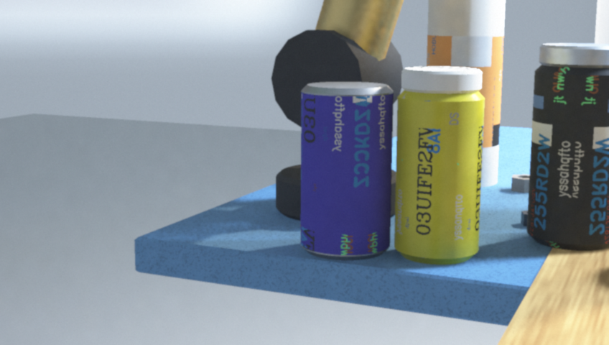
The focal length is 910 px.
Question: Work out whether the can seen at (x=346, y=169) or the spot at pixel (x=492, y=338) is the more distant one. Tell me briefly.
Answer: Farther: the spot at pixel (x=492, y=338)

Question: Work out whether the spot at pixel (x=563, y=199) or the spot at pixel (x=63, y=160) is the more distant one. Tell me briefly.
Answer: Farther: the spot at pixel (x=63, y=160)

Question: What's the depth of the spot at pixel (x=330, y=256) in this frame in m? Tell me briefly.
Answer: About 0.642 m from the camera.

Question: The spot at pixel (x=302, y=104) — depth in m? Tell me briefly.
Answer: About 0.644 m.

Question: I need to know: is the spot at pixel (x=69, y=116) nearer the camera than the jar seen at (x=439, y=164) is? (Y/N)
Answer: N

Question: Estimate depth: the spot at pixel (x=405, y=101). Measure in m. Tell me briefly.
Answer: Somewhere near 0.623 m.

